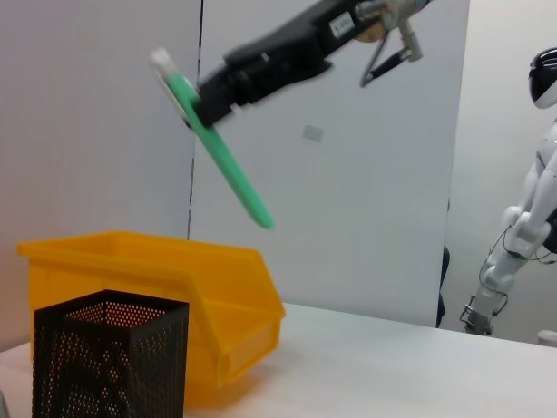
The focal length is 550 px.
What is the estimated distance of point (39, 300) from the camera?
1.679ft

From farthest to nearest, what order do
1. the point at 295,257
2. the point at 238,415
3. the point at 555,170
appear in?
the point at 555,170
the point at 295,257
the point at 238,415

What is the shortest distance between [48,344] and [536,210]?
5.550 ft

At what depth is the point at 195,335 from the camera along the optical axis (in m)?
0.45

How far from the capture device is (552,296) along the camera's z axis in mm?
2282

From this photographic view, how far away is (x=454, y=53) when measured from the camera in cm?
76.5

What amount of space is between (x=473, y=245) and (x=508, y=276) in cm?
68.1

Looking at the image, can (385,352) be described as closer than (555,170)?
Yes

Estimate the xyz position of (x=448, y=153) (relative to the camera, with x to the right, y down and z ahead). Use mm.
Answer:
(237, -77, 778)

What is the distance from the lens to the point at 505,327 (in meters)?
2.35

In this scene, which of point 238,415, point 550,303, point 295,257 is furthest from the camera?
point 550,303

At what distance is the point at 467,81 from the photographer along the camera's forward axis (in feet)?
7.92

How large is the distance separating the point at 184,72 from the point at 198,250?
0.37 m

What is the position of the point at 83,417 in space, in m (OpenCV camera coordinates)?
(-0.118, 0.126, 0.336)

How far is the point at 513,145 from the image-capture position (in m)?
2.37

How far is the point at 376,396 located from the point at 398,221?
33.1 centimetres

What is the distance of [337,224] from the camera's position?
0.83 m

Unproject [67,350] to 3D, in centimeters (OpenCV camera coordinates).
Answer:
(-12.8, 8.6, 33.6)

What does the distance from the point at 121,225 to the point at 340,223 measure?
0.32 meters

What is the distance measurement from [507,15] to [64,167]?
2.24 metres

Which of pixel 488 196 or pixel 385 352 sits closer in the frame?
pixel 385 352

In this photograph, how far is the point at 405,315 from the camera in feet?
2.67

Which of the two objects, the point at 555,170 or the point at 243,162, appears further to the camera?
the point at 555,170
